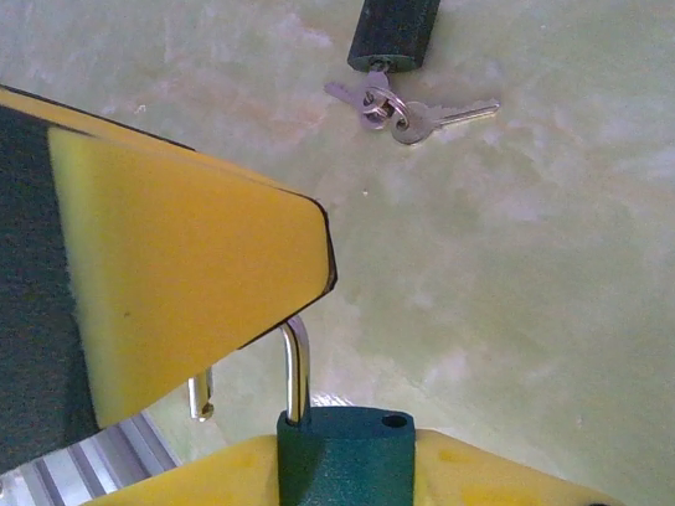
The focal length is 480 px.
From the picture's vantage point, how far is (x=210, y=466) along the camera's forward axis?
0.077m

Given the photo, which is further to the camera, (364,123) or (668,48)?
(364,123)

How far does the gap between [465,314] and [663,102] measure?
0.282 ft

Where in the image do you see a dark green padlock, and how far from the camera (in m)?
[345, 479], 0.082 m

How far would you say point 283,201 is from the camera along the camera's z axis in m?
0.070

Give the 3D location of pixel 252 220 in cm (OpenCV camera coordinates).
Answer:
(-1.2, -0.4, 6.7)

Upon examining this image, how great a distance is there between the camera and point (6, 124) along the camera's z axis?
0.050 m

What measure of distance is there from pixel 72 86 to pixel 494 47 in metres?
0.283

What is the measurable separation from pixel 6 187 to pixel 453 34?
17.2 centimetres

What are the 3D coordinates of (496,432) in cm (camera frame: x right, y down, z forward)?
(5.0, 5.6, 14.9)

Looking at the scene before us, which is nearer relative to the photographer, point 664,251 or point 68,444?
point 68,444

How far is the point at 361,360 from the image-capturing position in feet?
0.583

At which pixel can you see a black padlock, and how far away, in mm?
(395, 29), 182 mm

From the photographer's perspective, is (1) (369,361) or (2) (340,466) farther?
(1) (369,361)

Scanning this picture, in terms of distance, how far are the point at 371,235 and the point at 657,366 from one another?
10.0 cm

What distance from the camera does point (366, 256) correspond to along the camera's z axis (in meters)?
0.185

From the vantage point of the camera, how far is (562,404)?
0.141 metres

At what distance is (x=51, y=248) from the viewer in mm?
52

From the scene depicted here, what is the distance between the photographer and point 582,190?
0.491 feet
